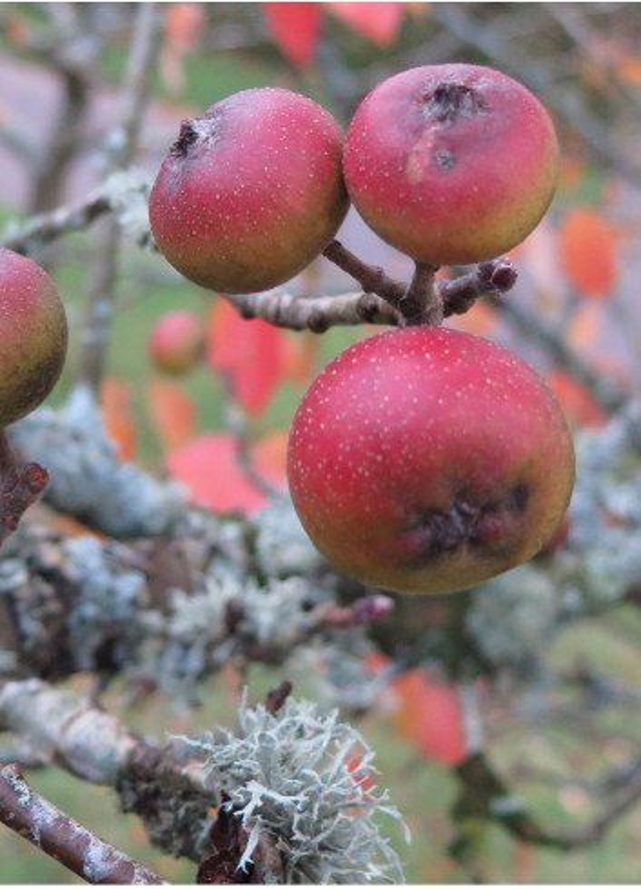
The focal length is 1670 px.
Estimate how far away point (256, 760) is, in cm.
17.7
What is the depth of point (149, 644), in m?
0.24
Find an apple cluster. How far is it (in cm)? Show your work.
Pixel: (400, 395)
Opposite edges: (316, 104), (473, 584)
Span in pixels = √((473 − 316)² + (584 − 104)²) = 505 px
Real span ≈ 4.8 cm
Distance = focal length × real span ÷ span in pixels = 1670 × 4.8 ÷ 505 = 15.9 cm
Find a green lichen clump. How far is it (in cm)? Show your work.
Pixel: (304, 793)
Opposite edges: (238, 728), (402, 880)
Span in pixels = √((402 − 238)² + (880 − 728)²) = 224 px
Real span ≈ 2.4 cm
Distance = focal length × real span ÷ span in pixels = 1670 × 2.4 ÷ 224 = 17.9 cm
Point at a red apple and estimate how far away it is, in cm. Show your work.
Pixel: (429, 462)
Opposite edges: (291, 462), (571, 459)
Span in pixels = √((571 − 291)² + (462 − 459)²) = 280 px
Real span ≈ 2.6 cm
Distance = focal length × real span ÷ span in pixels = 1670 × 2.6 ÷ 280 = 15.5 cm
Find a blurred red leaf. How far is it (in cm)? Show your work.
Pixel: (227, 471)
Opposite edges: (167, 468), (284, 475)
Span in pixels = √((284 − 167)² + (475 − 468)²) = 117 px
Real span ≈ 2.6 cm
Distance = focal length × real span ÷ span in pixels = 1670 × 2.6 ÷ 117 = 37.1 cm
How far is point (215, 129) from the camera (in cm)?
16.5
